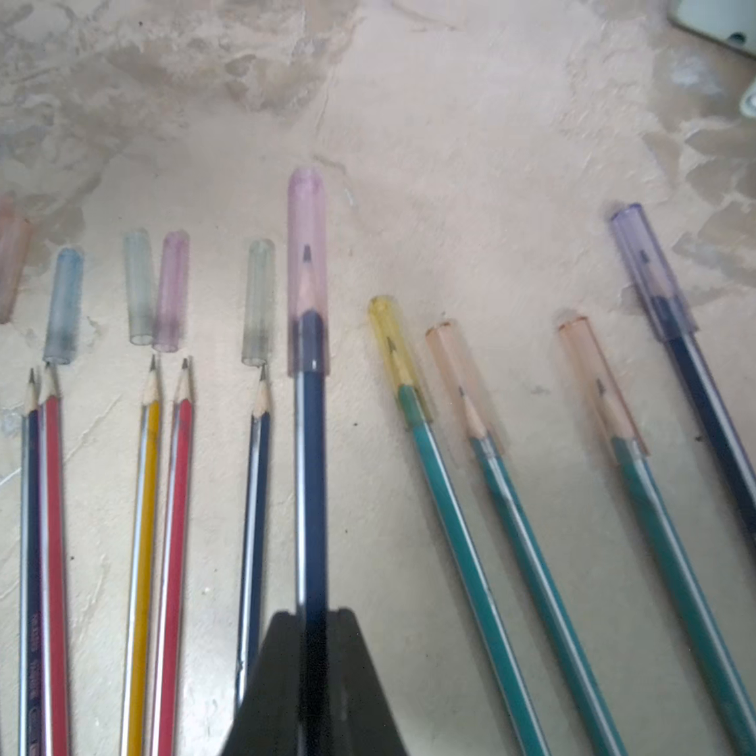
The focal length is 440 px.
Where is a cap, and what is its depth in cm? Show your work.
Pixel: (651, 272)
Endpoints: (623, 208), (678, 336)
Size in the image = sqrt((678 - 623)^2 + (336 - 208)^2) = 139 px
Physical size: about 4.7 cm
Depth = focal length * physical size / size in the image = 440 * 4.7 / 139 = 14.9 cm
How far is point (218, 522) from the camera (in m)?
0.161
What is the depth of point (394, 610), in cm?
14.6
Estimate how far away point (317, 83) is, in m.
0.202
